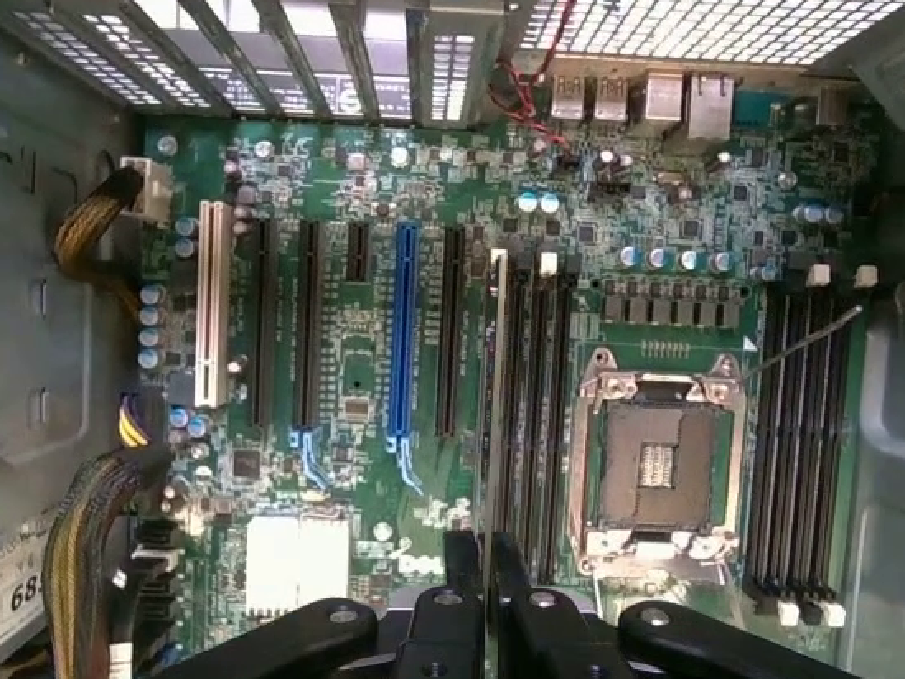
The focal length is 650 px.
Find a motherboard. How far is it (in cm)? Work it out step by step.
Position in the image: (416, 335)
Opposite edges: (140, 369), (857, 376)
Apparent size = √((857 − 140)² + (376 − 369)²) = 717 px
Real size ≈ 31.8 cm
Distance from the camera = focal length × real size ÷ apparent size = 650 × 31.8 ÷ 717 = 28.8 cm
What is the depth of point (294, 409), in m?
0.281
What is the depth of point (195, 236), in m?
0.277
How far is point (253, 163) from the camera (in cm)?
27.9
